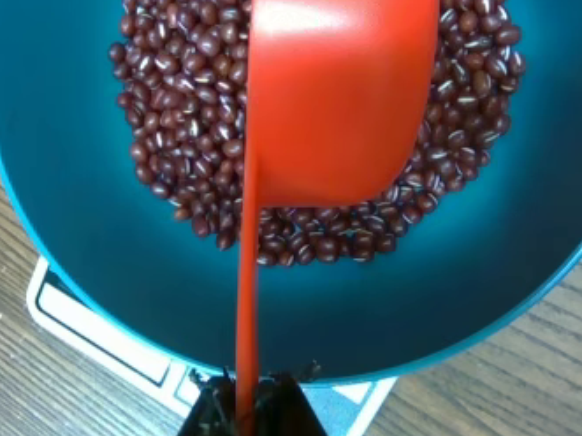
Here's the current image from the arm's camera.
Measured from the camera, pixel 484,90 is 17.5 cm away.
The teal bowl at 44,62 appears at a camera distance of 16.5 cm.
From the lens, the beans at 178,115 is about 18.5 cm away.
